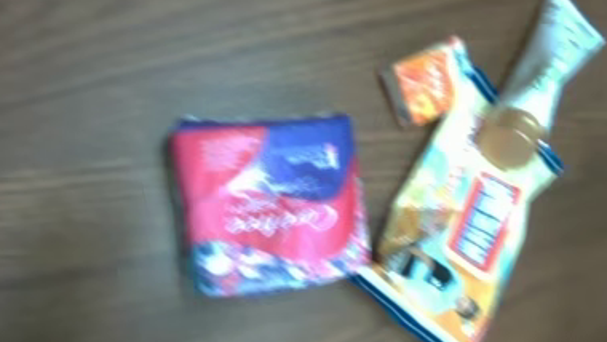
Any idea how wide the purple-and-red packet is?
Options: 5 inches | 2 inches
5 inches
